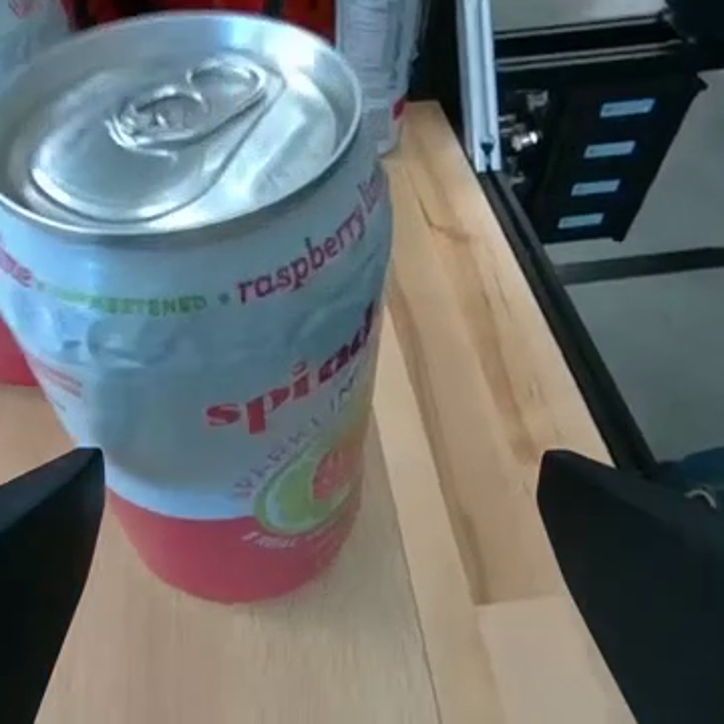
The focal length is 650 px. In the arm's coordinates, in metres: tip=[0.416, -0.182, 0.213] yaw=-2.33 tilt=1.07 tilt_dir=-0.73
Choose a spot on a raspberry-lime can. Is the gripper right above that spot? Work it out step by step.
Raspberry-lime can: pixel (206, 302)
Where the gripper would land: (328, 630)
Offset right in the image ≈ -0.016 m
Offset up in the image ≈ 0.005 m
Image right, in the arm's axes = (cos(yaw), sin(yaw)) = (cos(-2.33), sin(-2.33)) = (-0.688, -0.725)
Image up, in the arm's axes = (-sin(yaw), cos(yaw)) = (0.725, -0.688)
Move = offset right · image right + offset up · image up = -0.016 · (-0.688, -0.725) + 0.005 · (0.725, -0.688) = (0.015, 0.008) m
New position = tip + move = (0.416, -0.182) + (0.015, 0.008) = (0.431, -0.174) m
Distance to move = √(0.015² + 0.008²) = 0.017 m
Lined up (within 0.02 m)? 0.017 < 0.02, so yes
